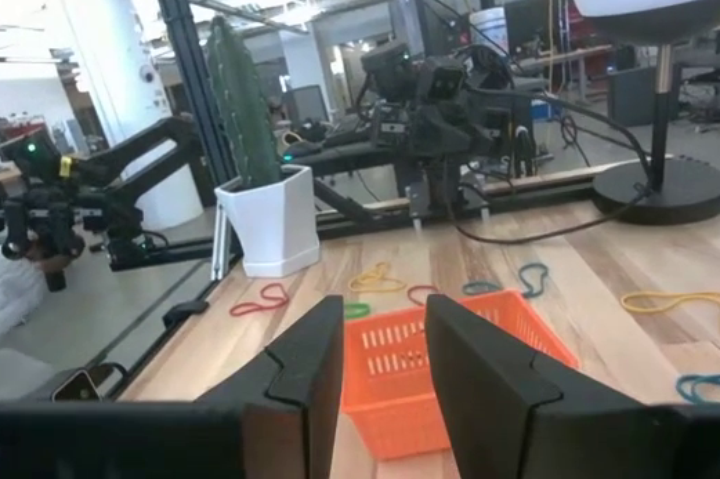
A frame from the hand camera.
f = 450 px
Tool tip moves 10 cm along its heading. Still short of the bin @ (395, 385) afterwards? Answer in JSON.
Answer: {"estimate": true}
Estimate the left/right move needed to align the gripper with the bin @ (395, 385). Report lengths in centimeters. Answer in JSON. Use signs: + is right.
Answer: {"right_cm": 3.3}
